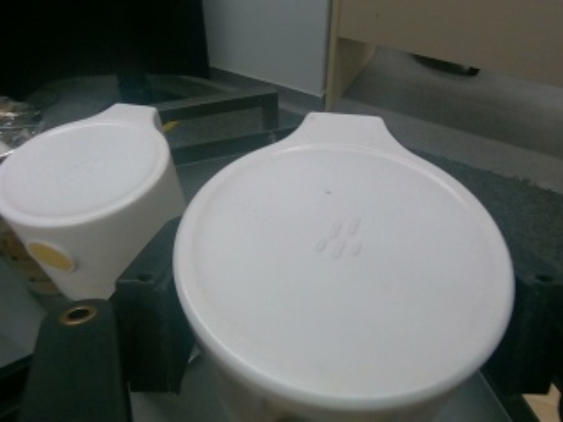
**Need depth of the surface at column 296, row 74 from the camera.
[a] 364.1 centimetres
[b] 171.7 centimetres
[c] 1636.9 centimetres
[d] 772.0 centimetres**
b

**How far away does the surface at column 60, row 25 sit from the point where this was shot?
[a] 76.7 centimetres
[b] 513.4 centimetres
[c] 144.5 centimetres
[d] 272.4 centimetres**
c

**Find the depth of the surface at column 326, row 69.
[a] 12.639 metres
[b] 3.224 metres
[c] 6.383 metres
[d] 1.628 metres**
d

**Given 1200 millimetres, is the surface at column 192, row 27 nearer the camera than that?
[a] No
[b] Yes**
a

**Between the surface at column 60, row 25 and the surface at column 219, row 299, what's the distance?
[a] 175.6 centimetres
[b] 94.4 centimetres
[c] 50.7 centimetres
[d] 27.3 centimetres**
a

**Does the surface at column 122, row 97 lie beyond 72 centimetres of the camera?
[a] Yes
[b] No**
a

